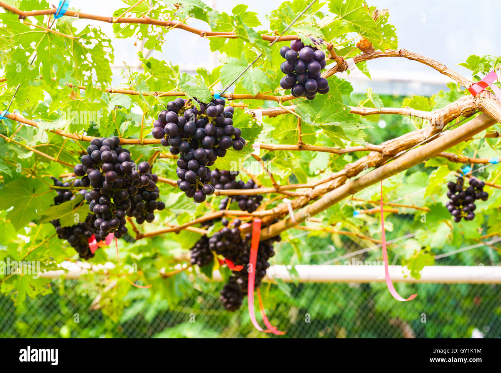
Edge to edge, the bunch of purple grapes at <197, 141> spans 0.17 metres.
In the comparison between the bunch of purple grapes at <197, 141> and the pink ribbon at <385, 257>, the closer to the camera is the bunch of purple grapes.
